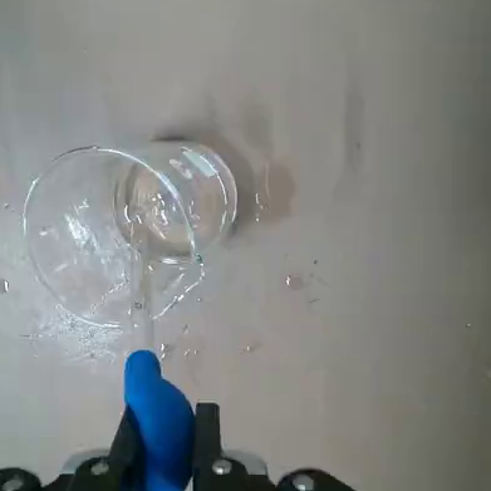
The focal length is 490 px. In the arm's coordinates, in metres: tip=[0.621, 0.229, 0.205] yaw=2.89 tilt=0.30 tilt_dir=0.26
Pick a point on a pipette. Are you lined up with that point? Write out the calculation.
Pipette: at (160, 435)
Going straight down, the gripper lands at: (263, 262)
Offset right in the picture ≈ 0.004 m
Offset up in the picture ≈ 0.012 m (measured in the arm's xy plane; from this camera angle, the point appears below the landing spot)
Picture right, in the arm's axes = (cos(yaw), sin(yaw)) = (cos(2.89), sin(2.89)) = (-0.969, 0.249)
Picture up, in the arm's axes = (-sin(yaw), cos(yaw)) = (-0.249, -0.969)
Move = offset right × picture right + offset up × picture up = 0.004 × (-0.969, 0.249) + 0.012 × (-0.249, -0.969) = (-0.007, -0.011) m
New position = tip + move = (0.621, 0.229) + (-0.007, -0.011) = (0.614, 0.218) m
Length of the move = √((-0.007)² + (-0.011)²) = 0.013 m
Lined up (within 0.02 m)? 0.013 < 0.02, so yes
